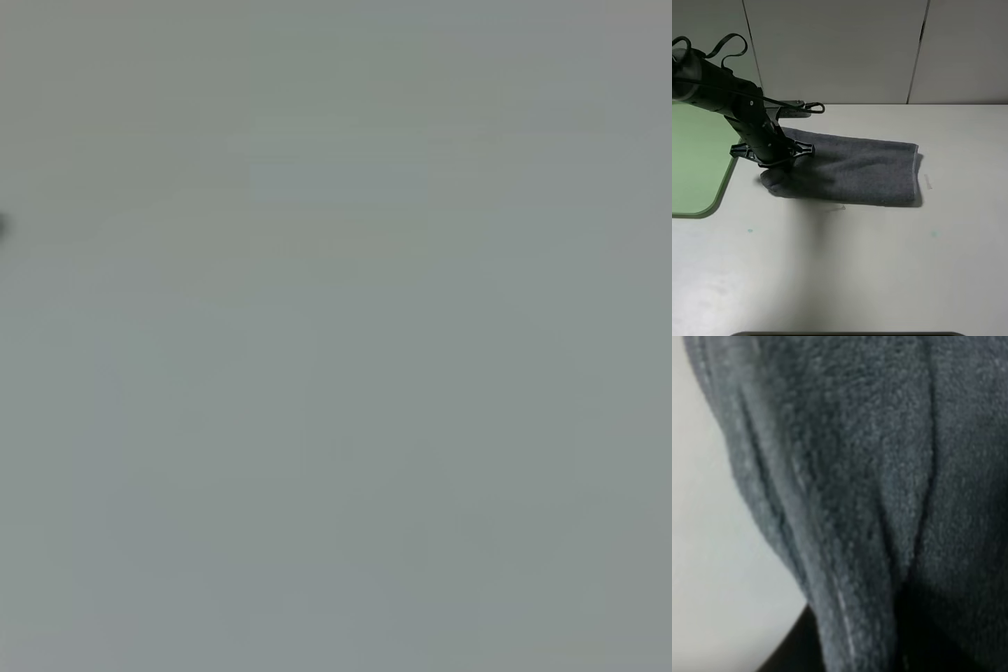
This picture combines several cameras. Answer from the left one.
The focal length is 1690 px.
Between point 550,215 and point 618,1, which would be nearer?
point 550,215

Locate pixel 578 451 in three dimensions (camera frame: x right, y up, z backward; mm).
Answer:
(66, -31, -460)

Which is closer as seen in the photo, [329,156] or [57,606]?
[57,606]

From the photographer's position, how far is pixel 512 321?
1.612ft

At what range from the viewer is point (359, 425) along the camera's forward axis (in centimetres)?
46.9

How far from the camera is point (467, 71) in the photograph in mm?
563

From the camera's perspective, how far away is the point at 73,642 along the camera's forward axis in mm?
426

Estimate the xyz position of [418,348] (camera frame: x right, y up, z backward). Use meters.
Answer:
(0.023, -0.004, -0.487)

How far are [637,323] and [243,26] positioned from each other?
18.3 centimetres

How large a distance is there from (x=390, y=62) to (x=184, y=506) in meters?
0.19

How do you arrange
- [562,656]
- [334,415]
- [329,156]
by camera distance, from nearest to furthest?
[562,656]
[334,415]
[329,156]

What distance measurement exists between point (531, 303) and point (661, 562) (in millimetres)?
94

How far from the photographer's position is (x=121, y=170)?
539 mm

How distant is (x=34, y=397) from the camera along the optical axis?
48.0 centimetres

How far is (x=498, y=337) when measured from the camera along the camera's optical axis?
0.49 metres

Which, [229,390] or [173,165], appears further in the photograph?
[173,165]

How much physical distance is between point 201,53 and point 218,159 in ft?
0.17

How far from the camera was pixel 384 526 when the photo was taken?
0.45 metres

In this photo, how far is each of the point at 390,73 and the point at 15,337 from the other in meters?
0.16

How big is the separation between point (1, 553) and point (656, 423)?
180 mm

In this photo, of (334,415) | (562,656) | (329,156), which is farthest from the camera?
(329,156)

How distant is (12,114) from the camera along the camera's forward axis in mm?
558

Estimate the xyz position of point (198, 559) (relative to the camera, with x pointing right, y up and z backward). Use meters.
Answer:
(-0.036, -0.059, -0.442)
